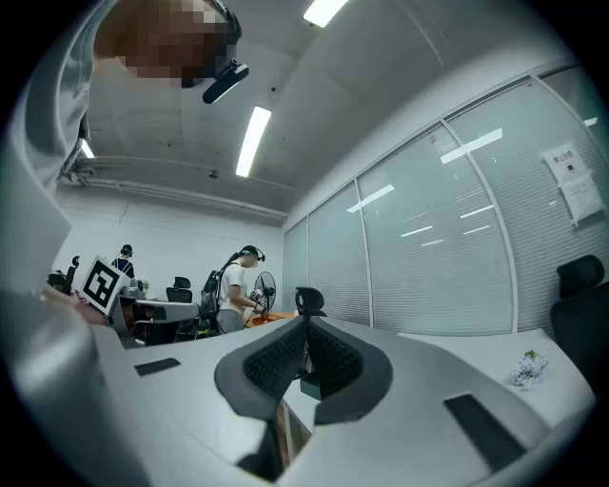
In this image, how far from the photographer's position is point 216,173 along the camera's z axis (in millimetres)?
2295

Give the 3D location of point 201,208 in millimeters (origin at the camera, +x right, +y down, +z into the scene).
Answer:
(-2665, -954, 3164)

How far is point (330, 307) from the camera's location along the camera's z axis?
1.826m

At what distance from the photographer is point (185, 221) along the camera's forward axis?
2.915 meters

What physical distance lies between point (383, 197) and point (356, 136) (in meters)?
1.232

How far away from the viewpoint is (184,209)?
295.2cm

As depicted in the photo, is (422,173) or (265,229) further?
(265,229)

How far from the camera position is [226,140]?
7.864ft

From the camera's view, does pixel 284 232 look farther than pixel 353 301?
Yes

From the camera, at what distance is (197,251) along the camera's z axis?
9.517ft

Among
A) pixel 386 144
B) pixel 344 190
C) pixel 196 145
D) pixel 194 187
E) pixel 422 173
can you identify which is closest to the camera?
pixel 422 173

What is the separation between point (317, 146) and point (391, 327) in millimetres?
3278

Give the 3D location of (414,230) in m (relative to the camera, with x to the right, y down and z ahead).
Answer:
(0.940, -0.131, 1.059)

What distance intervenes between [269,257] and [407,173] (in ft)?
10.634

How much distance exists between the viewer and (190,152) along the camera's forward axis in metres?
2.480

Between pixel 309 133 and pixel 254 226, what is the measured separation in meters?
2.544

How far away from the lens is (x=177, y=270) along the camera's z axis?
2.594 metres

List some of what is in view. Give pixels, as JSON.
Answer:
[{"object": "teal box", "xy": [311, 389]}]
